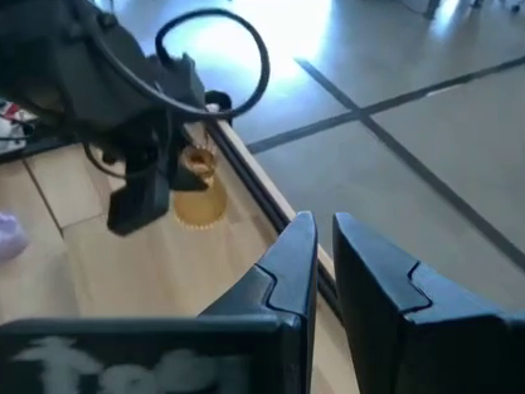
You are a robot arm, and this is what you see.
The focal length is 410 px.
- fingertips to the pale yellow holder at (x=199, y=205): 15.6 inches
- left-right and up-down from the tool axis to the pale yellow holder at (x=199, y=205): 4.8 inches left, then 6.3 inches down
